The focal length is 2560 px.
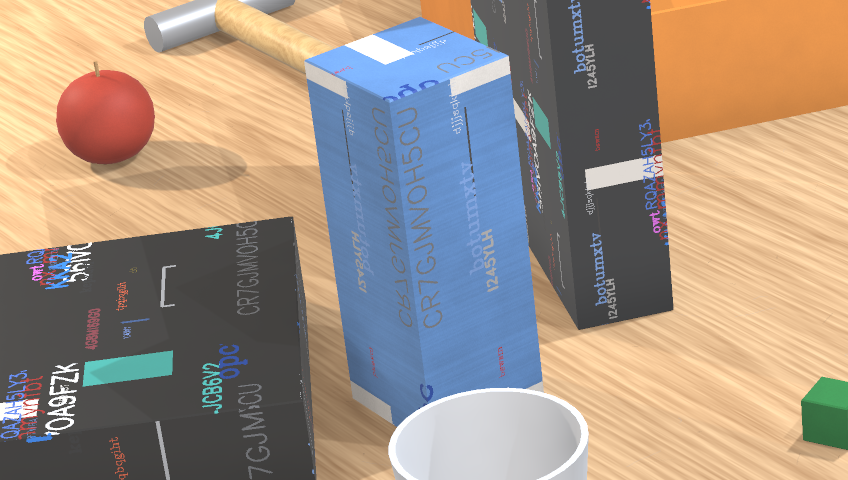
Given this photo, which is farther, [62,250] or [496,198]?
[62,250]

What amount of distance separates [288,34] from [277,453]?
1.775 feet

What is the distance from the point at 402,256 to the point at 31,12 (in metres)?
0.73

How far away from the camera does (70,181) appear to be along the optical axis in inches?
64.19

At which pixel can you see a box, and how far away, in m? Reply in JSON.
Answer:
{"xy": [425, 216], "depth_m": 1.241}

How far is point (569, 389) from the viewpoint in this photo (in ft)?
4.38

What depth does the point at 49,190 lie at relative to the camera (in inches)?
63.85

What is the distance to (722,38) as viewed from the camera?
1562 mm

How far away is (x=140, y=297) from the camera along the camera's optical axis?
136.1 cm

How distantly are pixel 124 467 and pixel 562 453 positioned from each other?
0.25 meters

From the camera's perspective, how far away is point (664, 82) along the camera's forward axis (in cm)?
156.6

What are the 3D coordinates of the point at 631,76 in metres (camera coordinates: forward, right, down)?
(1.329, 0.108, -0.085)

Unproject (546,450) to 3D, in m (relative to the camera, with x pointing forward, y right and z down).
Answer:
(1.119, 0.053, 0.092)

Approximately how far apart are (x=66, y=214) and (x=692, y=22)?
403 millimetres

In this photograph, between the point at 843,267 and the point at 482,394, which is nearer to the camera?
the point at 482,394

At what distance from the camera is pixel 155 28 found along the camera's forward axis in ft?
5.88

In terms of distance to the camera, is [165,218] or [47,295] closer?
[47,295]

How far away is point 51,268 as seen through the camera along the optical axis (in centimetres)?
140.3
